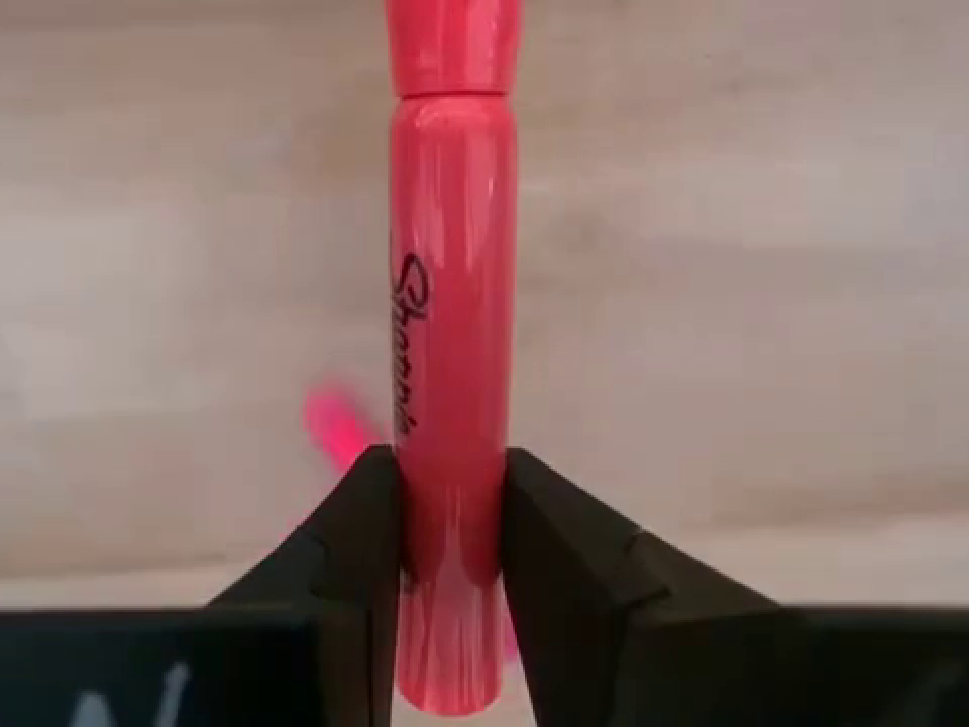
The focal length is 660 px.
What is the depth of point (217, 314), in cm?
14.8
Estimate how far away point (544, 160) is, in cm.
13.8
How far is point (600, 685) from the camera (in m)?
0.064
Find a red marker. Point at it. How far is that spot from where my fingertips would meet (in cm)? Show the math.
Where the fingertips would meet: pixel (453, 483), depth ≈ 11.0 cm
Red marker: pixel (453, 37), depth ≈ 7.7 cm
Ahead = object depth - fingertip depth = 7.7 - 11.0 = -3.3 cm
Right of the fingertips ≈ -0.3 cm
Down from the fingertips ≈ -5.9 cm
Straight-line distance = sqrt(ahead^2 + right^2 + down^2) = sqrt((-3.3)^2 + (-0.3)^2 + (-5.9)^2) = 6.8 cm
